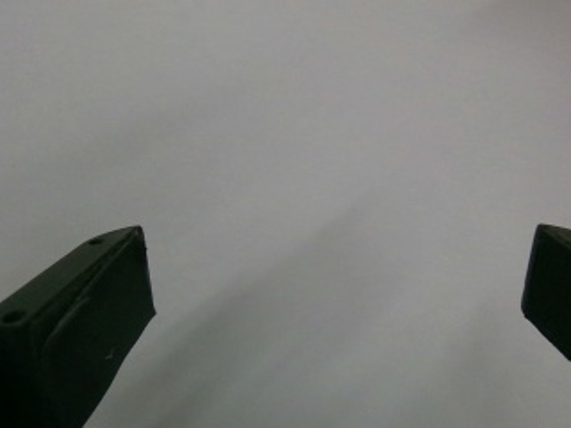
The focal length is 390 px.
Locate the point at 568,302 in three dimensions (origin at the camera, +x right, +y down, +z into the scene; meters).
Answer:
(0.059, 0.018, 0.078)

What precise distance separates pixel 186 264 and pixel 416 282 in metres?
0.09

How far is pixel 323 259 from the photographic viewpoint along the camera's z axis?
151mm

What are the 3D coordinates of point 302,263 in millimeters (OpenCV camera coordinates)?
(7, 19, 149)

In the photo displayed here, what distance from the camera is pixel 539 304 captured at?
87mm

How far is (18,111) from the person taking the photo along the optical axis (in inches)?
6.22

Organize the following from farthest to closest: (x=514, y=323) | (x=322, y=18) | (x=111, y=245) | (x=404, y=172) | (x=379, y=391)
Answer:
(x=322, y=18) > (x=404, y=172) > (x=514, y=323) > (x=379, y=391) > (x=111, y=245)

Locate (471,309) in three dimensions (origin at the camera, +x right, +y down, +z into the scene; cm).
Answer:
(7.5, 3.8, 15.2)

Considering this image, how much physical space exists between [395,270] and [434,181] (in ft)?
0.17

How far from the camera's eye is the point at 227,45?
197 millimetres

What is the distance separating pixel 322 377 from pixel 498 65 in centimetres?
21.4

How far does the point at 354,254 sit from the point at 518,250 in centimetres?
7.9

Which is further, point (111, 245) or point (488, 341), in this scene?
point (488, 341)

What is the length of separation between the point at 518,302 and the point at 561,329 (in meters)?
0.09

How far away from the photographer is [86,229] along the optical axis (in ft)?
0.46

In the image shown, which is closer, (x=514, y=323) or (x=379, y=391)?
(x=379, y=391)

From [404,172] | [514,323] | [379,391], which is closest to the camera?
[379,391]

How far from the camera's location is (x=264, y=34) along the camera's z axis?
0.20 m

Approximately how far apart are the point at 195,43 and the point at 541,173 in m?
0.19

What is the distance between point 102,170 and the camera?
0.500 ft

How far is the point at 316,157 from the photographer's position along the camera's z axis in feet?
0.57

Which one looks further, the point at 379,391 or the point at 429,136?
the point at 429,136

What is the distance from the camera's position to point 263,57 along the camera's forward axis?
0.647ft
